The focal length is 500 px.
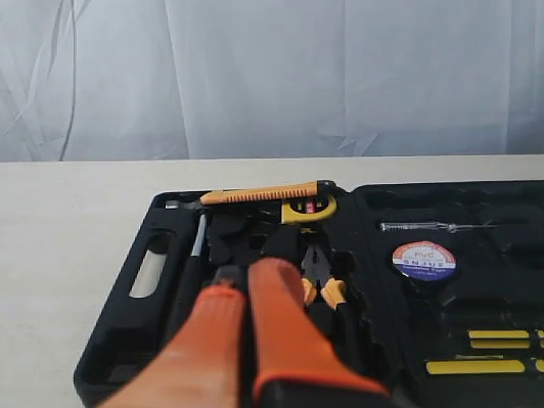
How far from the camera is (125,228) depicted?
0.559 m

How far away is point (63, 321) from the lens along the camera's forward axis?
43.2 cm

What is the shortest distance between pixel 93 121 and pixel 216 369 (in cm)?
76.4

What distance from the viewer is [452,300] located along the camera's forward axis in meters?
0.382

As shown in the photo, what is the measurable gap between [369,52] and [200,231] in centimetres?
36.0

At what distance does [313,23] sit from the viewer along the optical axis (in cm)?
67.0

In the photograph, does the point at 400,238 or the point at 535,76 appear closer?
the point at 400,238

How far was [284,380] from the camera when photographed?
7.3cm

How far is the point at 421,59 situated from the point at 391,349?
0.458 metres

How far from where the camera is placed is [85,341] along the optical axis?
16.18 inches

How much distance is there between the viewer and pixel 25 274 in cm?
49.3

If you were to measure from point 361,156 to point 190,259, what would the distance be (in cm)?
38.2

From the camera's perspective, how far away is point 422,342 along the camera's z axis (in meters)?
0.358

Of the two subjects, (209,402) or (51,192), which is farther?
(51,192)

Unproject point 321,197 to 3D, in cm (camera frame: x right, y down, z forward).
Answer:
(5.0, -0.6, 51.7)

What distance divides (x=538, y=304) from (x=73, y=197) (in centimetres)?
51.5

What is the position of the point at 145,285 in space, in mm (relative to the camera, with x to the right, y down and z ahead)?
(-111, 72, 445)

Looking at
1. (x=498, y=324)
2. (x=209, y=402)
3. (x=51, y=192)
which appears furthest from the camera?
(x=51, y=192)

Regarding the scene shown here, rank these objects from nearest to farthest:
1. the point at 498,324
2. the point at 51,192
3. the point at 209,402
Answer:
the point at 209,402, the point at 498,324, the point at 51,192

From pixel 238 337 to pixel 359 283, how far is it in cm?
32.6

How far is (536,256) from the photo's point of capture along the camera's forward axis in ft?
1.424

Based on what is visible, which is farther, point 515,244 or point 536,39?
point 536,39

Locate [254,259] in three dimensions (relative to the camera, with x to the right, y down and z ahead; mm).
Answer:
(-16, 50, 463)
